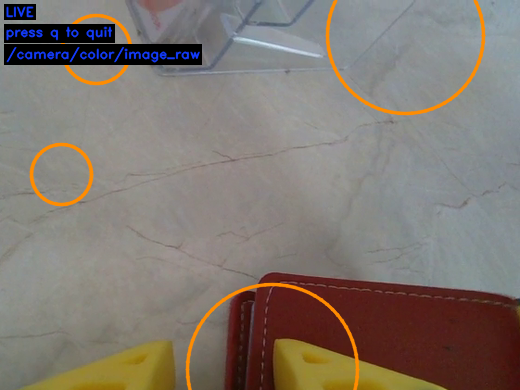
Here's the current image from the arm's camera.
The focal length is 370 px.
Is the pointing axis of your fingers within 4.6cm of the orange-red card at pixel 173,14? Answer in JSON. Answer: {"answer": false}
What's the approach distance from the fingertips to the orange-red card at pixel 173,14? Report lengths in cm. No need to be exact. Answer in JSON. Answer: {"answer_cm": 7}
